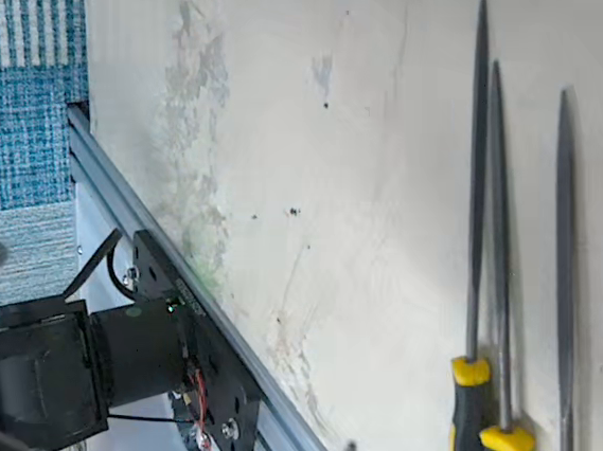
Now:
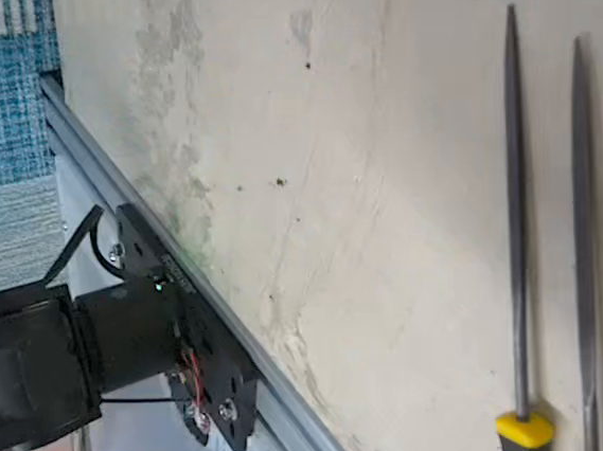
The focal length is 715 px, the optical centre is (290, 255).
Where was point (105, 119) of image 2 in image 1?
[129, 148]
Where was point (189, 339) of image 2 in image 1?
[196, 360]
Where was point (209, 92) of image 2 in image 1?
[231, 127]
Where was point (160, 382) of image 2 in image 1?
[164, 402]
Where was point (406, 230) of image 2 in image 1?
[408, 257]
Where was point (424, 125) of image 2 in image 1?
[428, 162]
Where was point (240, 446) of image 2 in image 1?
out of view
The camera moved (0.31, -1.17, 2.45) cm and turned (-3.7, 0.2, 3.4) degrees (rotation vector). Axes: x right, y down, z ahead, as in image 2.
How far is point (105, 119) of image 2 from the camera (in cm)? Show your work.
In image 1: (129, 148)
Lens distortion: small, but non-square pixels can throw off triangulation
Depth ~ 54.8 cm
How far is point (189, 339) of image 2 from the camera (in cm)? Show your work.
In image 1: (196, 360)
Lens distortion: small, but non-square pixels can throw off triangulation
Depth ~ 46.4 cm
